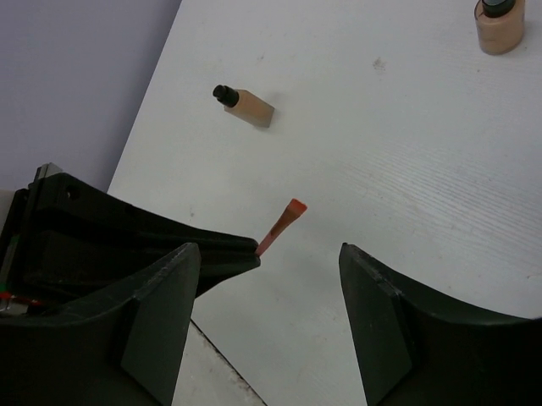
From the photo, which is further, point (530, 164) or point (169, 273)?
point (530, 164)

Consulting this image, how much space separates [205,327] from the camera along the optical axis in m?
0.501

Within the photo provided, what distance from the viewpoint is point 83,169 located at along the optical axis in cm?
72.2

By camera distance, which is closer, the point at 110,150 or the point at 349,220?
the point at 349,220

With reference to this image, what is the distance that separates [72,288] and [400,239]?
30.5 cm

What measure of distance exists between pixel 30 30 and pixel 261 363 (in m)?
0.652

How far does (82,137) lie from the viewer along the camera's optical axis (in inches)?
27.28

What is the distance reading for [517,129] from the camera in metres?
0.305

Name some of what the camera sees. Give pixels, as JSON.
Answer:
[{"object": "stick", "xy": [283, 222]}]

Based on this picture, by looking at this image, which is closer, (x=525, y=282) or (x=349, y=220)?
(x=525, y=282)

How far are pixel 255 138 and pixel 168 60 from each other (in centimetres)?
31.4

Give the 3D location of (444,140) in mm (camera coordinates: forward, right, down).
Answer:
(341, 181, -63)

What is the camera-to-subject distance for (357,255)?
0.121 metres

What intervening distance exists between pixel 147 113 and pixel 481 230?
0.617 meters

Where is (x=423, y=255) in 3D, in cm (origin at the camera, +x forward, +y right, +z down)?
(33.7, 15.8, 5.4)

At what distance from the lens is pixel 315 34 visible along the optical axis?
458mm

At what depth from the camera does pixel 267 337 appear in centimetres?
43.4

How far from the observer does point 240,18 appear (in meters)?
0.556
